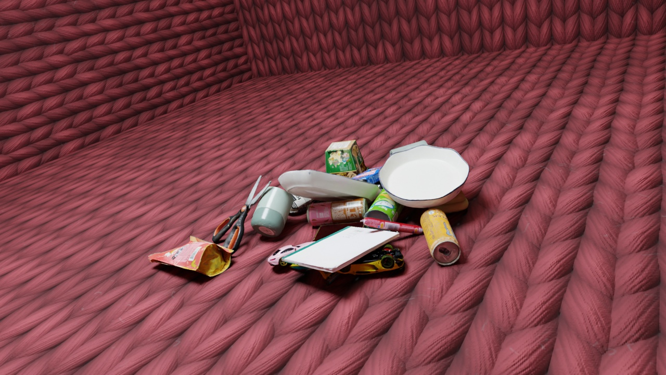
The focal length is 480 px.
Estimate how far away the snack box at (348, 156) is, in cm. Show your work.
Endpoints: (325, 167), (367, 167)
Actual size: about 12.5 cm
Size in the image = 367 - 325 = 42 px
Distance = focal length * actual size / size in the image = 480 * 12.5 / 42 = 142.9 cm
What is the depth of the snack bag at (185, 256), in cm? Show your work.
Endpoints: (150, 254), (222, 272)
Actual size: about 17.8 cm
Size in the image = sqrt((222 - 150)^2 + (272 - 254)^2) = 74 px
Distance = focal length * actual size / size in the image = 480 * 17.8 / 74 = 115.5 cm
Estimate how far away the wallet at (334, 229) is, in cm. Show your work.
Endpoints: (313, 238), (362, 223)
Actual size: about 12.1 cm
Size in the image = sqrt((362 - 313)^2 + (238 - 223)^2) = 51 px
Distance = focal length * actual size / size in the image = 480 * 12.1 / 51 = 113.9 cm
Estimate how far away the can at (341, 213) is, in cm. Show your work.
Endpoints: (306, 215), (367, 208)
Actual size: about 15.3 cm
Size in the image = sqrt((367 - 306)^2 + (215 - 208)^2) = 61 px
Distance = focal length * actual size / size in the image = 480 * 15.3 / 61 = 120.4 cm
